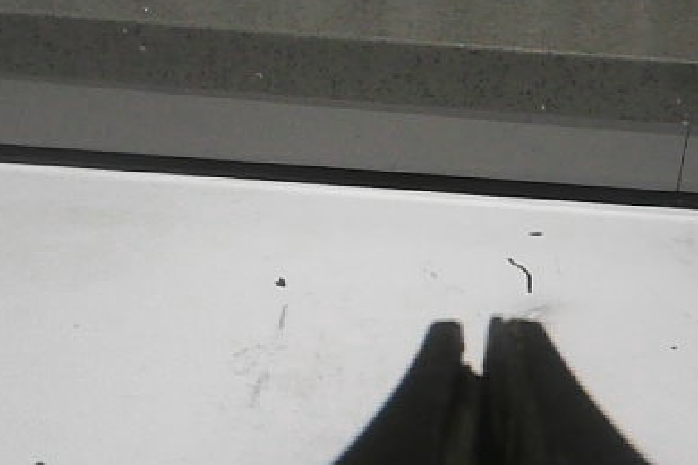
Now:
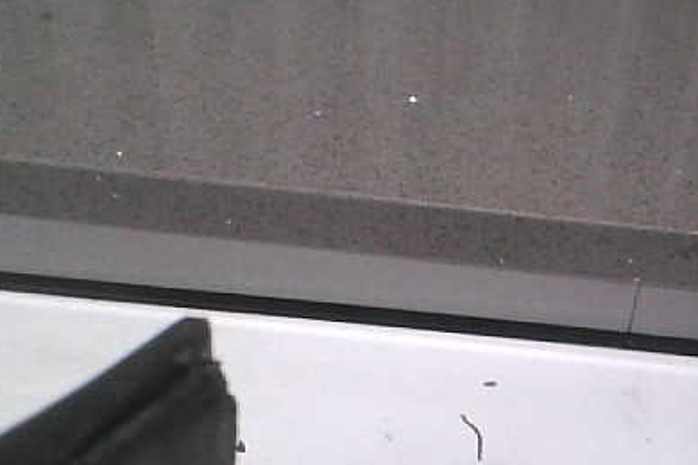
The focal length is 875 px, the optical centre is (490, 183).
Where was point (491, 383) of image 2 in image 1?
[536, 234]
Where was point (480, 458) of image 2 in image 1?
[530, 291]
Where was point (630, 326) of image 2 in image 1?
[678, 184]
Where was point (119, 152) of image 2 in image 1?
[144, 9]
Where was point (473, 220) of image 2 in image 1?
[512, 63]
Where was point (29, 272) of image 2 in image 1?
[56, 143]
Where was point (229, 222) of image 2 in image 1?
[260, 76]
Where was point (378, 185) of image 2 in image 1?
[412, 33]
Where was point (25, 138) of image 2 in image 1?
[49, 0]
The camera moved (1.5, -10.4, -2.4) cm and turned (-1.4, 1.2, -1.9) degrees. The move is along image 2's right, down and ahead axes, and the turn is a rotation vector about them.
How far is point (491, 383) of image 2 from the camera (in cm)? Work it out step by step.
In image 1: (536, 234)
Lens distortion: small
Without the rotation = (536, 234) rotated by (1.4, -1.2, 1.9) degrees = (516, 214)
Shift in y = 214 - 383 = -169 px
Pixels from centre = 214 - 183 = 31 px
Depth = (focal length · move down - pixels from centre · move ahead) / shift = (875 · (-10.4) - 31 · (-2.4)) / (-169) = (-9100 - (-74.4)) / (-169) = -9025.6 / (-169) = 53.4 cm
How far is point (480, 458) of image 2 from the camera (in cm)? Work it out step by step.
In image 1: (530, 291)
Lens distortion: small
Without the rotation = (530, 291) rotated by (1.4, -1.2, 1.9) degrees = (508, 270)
Shift in y = 270 - 458 = -188 px
Pixels from centre = 270 - 183 = 87 px
Depth = (focal length · move down - pixels from centre · move ahead) / shift = (875 · (-10.4) - 87 · (-2.4)) / (-188) = (-9100 - (-208.8)) / (-188) = -8891.2 / (-188) = 47.3 cm
